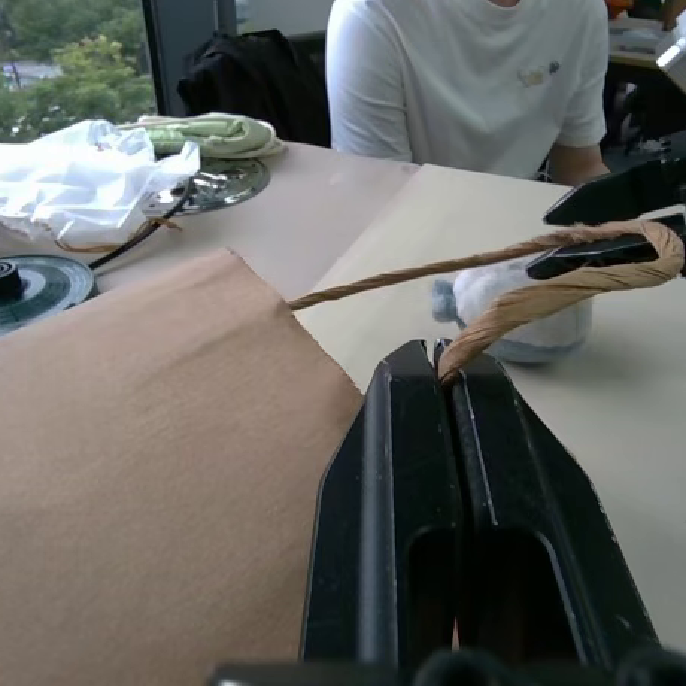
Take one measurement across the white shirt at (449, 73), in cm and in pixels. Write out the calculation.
True size ≈ 41.1 cm
Edges: (327, 73), (604, 73)
Apparent size = 604 - 327 = 277 px
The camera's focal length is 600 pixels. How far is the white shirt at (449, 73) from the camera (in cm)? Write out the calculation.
Depth = focal length * true size / apparent size = 600 * 41.1 / 277 = 89.0 cm
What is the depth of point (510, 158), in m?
0.87
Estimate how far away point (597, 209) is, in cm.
29.7
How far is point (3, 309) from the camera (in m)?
0.39
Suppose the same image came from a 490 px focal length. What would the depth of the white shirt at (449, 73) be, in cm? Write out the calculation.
Depth = focal length * true size / apparent size = 490 * 41.1 / 277 = 72.7 cm
